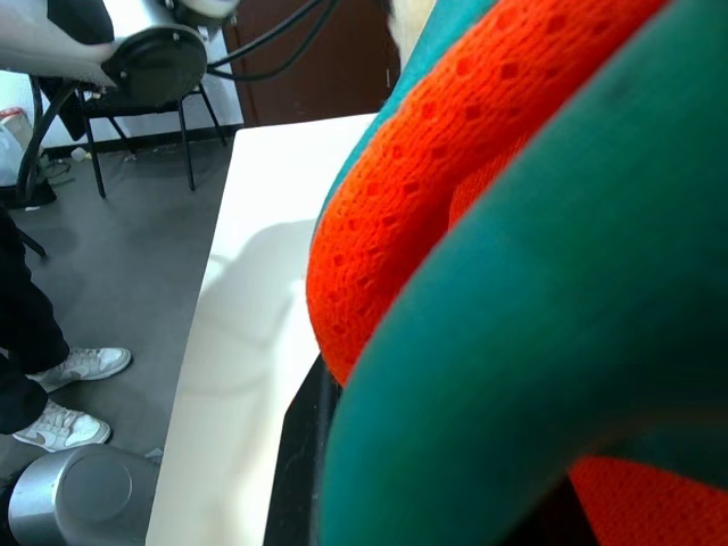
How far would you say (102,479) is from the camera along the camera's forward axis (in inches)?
14.67

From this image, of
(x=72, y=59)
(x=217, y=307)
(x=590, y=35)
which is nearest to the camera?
(x=590, y=35)

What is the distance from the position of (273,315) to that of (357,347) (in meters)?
0.310

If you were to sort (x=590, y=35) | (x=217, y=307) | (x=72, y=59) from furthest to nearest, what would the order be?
(x=217, y=307)
(x=72, y=59)
(x=590, y=35)

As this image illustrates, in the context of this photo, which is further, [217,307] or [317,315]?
[217,307]

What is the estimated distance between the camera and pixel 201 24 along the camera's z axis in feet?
0.928

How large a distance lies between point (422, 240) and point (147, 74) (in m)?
0.288

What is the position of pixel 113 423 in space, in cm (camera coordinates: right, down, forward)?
(-56.3, 34.6, 101.7)

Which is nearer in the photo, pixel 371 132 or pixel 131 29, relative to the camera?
pixel 371 132

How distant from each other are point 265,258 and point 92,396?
90.2cm

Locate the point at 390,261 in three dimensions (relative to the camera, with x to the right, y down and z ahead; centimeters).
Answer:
(0.5, -0.2, 6.5)

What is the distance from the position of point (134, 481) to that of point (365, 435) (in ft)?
1.388

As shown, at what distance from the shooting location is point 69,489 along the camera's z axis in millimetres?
347

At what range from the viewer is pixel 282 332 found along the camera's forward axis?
1.172 ft

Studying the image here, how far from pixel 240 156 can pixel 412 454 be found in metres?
0.597

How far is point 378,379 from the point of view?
63 millimetres

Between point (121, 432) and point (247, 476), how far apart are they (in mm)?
900

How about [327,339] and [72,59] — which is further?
[72,59]

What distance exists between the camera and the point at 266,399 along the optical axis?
1.022ft

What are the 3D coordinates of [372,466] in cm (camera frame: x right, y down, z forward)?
(0.2, 2.7, 6.2)

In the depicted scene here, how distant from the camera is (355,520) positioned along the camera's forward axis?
0.207 feet

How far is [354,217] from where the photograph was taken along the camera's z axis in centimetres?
6.3

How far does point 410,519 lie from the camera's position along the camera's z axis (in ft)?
0.202
